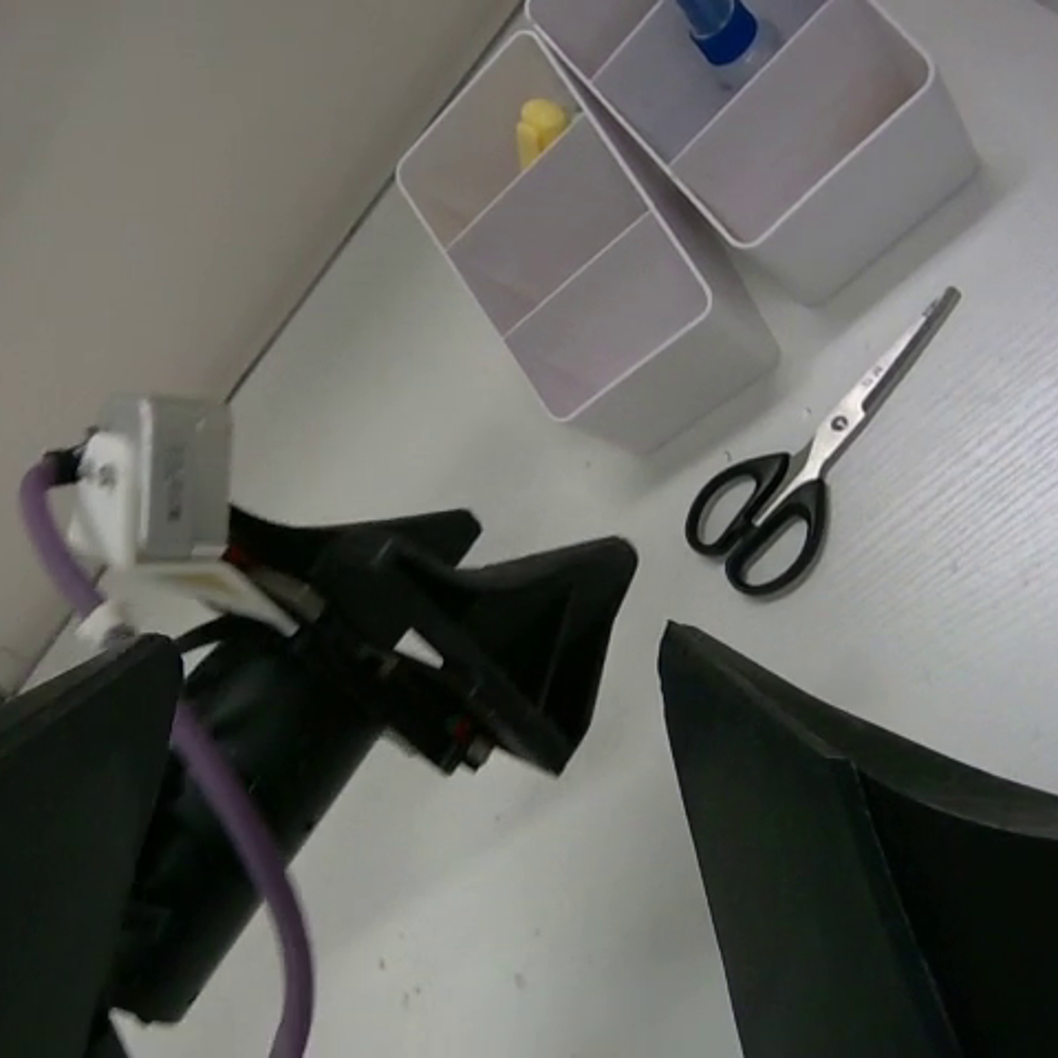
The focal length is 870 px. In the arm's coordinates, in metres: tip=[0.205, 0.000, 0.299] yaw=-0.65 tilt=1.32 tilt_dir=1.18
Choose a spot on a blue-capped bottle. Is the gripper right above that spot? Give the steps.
Blue-capped bottle: at (739, 42)
Going straight down, the gripper lands at: (948, 748)
Gap right in the picture: about 0.006 m (measured parallel to the ground, though from here the point appears left of the landing spot)
Gap up in the picture: about 0.273 m
Picture right, in the arm's axes = (cos(yaw), sin(yaw)) = (cos(-0.65), sin(-0.65)) = (0.796, -0.605)
Picture up, in the arm's axes = (-sin(yaw), cos(yaw)) = (0.605, 0.796)
Move = gap right * picture right + gap up * picture up = 0.006 * (0.796, -0.605) + 0.273 * (0.605, 0.796) = (0.170, 0.214) m
New position = tip + move = (0.205, 0.000) + (0.170, 0.214) = (0.375, 0.214) m
Length of the move = sqrt(0.170^2 + 0.214^2) = 0.273 m
Lined up (within 0.02 m)? 0.273 >= 0.02, so no
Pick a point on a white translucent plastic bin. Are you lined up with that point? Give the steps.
White translucent plastic bin: at (578, 318)
Going straight down, the gripper lands at: (948, 748)
Gap right in the picture: about -0.103 m
Gap up in the picture: about 0.207 m
Picture right, in the arm's axes = (cos(yaw), sin(yaw)) = (cos(-0.65), sin(-0.65)) = (0.796, -0.605)
Picture up, in the arm's axes = (-sin(yaw), cos(yaw)) = (0.605, 0.796)
Move = gap right * picture right + gap up * picture up = -0.103 * (0.796, -0.605) + 0.207 * (0.605, 0.796) = (0.043, 0.227) m
New position = tip + move = (0.205, 0.000) + (0.043, 0.227) = (0.248, 0.227) m
Length of the move = sqrt(0.043^2 + 0.227^2) = 0.231 m
Lined up (within 0.02 m)? 0.231 >= 0.02, so no
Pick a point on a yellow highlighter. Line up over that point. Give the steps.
Yellow highlighter: at (543, 122)
Going straight down, the gripper lands at: (948, 748)
Gap right in the picture: about -0.078 m
Gap up in the picture: about 0.274 m
Picture right, in the arm's axes = (cos(yaw), sin(yaw)) = (cos(-0.65), sin(-0.65)) = (0.796, -0.605)
Picture up, in the arm's axes = (-sin(yaw), cos(yaw)) = (0.605, 0.796)
Move = gap right * picture right + gap up * picture up = -0.078 * (0.796, -0.605) + 0.274 * (0.605, 0.796) = (0.104, 0.265) m
New position = tip + move = (0.205, 0.000) + (0.104, 0.265) = (0.309, 0.265) m
Length of the move = sqrt(0.104^2 + 0.265^2) = 0.285 m
Lined up before moving (within 0.02 m)? 0.285 >= 0.02, so no
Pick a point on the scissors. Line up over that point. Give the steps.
Scissors: at (787, 497)
Going straight down, the gripper lands at: (948, 748)
Gap right in the picture: about -0.044 m
Gap up in the picture: about 0.116 m
Picture right, in the arm's axes = (cos(yaw), sin(yaw)) = (cos(-0.65), sin(-0.65)) = (0.796, -0.605)
Picture up, in the arm's axes = (-sin(yaw), cos(yaw)) = (0.605, 0.796)
Move = gap right * picture right + gap up * picture up = -0.044 * (0.796, -0.605) + 0.116 * (0.605, 0.796) = (0.035, 0.119) m
New position = tip + move = (0.205, 0.000) + (0.035, 0.119) = (0.240, 0.119) m
Length of the move = sqrt(0.035^2 + 0.119^2) = 0.124 m
Lined up before moving (within 0.02 m)? 0.124 >= 0.02, so no
